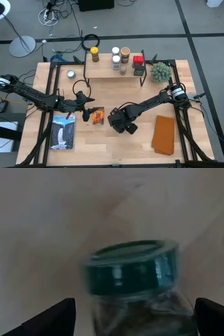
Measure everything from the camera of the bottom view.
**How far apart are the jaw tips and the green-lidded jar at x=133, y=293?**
approximately 0.029 m

